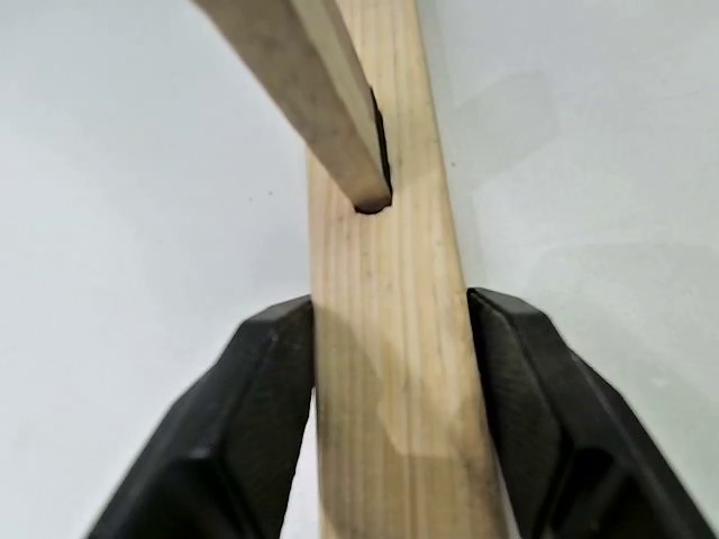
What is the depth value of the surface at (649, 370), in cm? Around 9.1 centimeters.
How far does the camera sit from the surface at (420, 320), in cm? Around 8.2 centimeters.
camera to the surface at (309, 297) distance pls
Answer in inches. Around 3.6 inches.
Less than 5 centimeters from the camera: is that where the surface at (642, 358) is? No.
